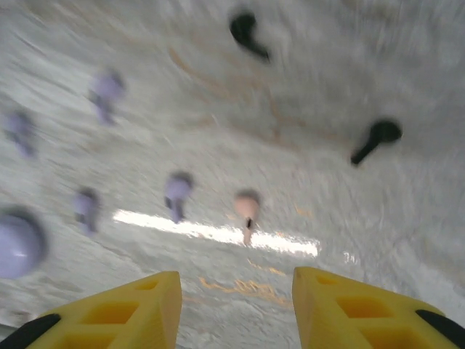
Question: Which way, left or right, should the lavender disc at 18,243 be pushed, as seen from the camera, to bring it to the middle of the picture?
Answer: right

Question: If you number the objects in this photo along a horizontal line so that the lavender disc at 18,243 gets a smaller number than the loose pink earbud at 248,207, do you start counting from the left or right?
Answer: left

